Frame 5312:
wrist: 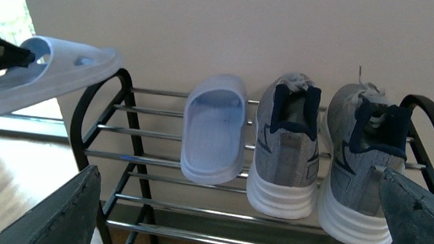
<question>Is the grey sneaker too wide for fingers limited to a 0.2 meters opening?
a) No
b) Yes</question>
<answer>a</answer>
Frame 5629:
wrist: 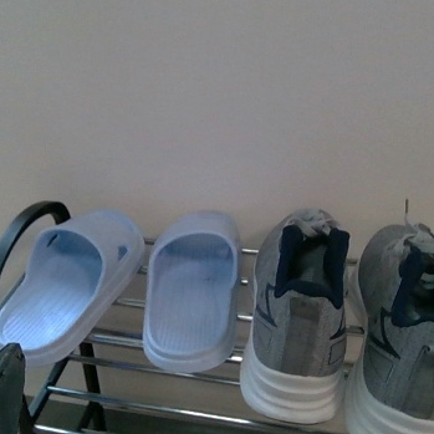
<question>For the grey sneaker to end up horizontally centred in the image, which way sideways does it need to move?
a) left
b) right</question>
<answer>a</answer>
